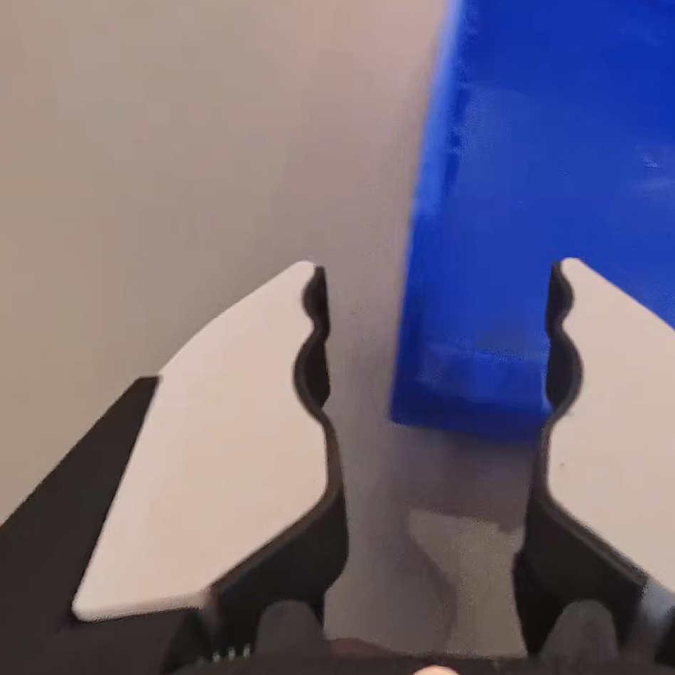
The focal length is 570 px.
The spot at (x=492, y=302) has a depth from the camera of 0.20m.
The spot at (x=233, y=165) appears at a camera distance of 0.22m.
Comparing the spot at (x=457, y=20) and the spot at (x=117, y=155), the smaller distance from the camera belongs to the spot at (x=457, y=20).
